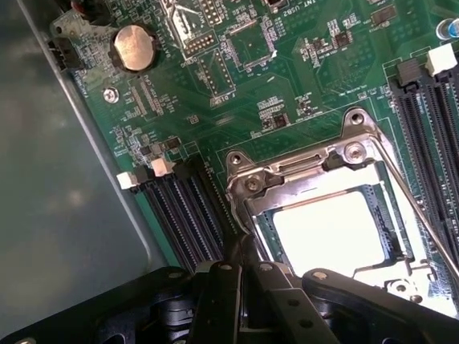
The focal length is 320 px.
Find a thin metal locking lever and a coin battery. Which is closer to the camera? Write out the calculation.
Thin metal locking lever: pixel (416, 208), depth: about 12.2 cm
Coin battery: pixel (132, 46), depth: about 14.2 cm
Compare the depths: 12.2 < 14.2
Closer to the camera: thin metal locking lever
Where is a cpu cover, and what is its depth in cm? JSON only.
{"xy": [292, 175], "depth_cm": 14.1}
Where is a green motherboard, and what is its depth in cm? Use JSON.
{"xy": [292, 80], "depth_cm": 13.4}
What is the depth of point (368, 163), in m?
0.130
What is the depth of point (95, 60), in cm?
15.4
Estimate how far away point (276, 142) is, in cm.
14.4
